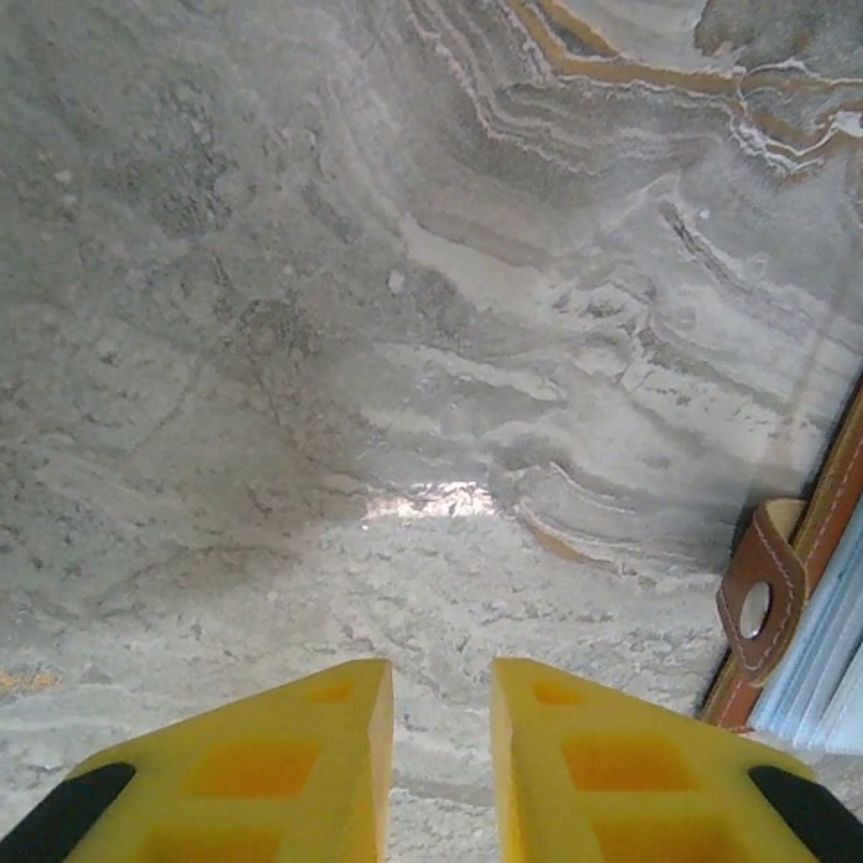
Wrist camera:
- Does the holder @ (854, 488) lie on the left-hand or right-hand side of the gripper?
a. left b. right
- b
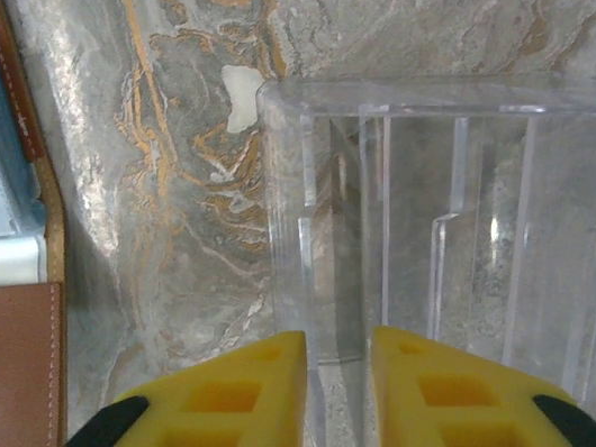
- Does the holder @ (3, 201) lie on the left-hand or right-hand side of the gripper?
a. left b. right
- a
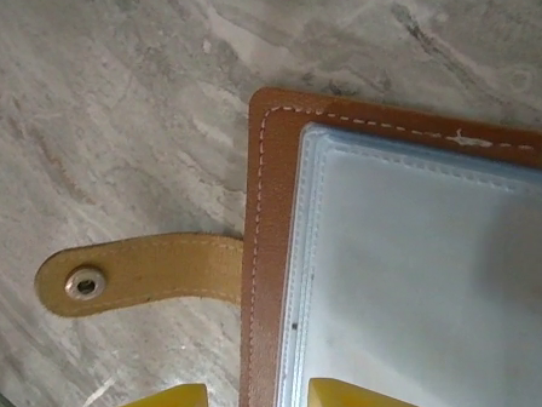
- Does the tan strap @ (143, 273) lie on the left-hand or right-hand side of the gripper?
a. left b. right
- a
